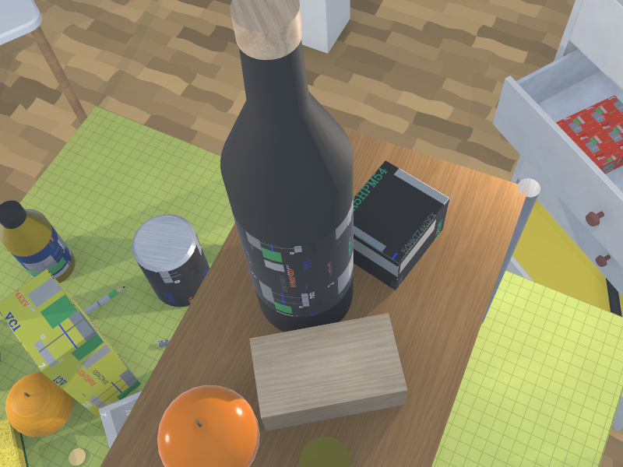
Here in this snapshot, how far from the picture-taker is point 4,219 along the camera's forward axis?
804 mm

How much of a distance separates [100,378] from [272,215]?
0.46 m

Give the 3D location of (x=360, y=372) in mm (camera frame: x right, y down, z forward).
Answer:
(34, 97, 500)

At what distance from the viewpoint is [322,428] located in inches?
20.47

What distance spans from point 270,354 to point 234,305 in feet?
0.24

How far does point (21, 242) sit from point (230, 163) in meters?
0.52

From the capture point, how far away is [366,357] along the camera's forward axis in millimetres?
505

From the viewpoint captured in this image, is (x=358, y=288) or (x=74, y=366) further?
(x=74, y=366)

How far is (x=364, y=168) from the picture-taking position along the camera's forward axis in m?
0.62

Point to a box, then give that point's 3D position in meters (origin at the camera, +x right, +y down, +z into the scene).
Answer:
[67, 343], at (-0.234, 0.106, 0.689)

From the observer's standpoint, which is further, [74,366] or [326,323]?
[74,366]

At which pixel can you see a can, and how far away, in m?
[170,258], 0.802 m

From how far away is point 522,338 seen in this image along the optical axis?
0.85m

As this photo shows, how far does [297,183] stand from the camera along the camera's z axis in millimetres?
379

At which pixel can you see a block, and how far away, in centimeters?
(327,371), 50.1 centimeters

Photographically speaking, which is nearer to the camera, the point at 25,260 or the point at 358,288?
the point at 358,288

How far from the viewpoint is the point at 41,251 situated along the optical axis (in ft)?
2.79

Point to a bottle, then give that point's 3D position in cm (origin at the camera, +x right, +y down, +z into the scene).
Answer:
[34, 241], at (-32.1, 0.9, 83.3)

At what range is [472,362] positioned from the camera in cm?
84.1

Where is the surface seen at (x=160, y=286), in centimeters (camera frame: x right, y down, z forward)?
(-17.5, 6.1, 83.7)

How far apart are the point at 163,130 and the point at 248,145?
1.86m
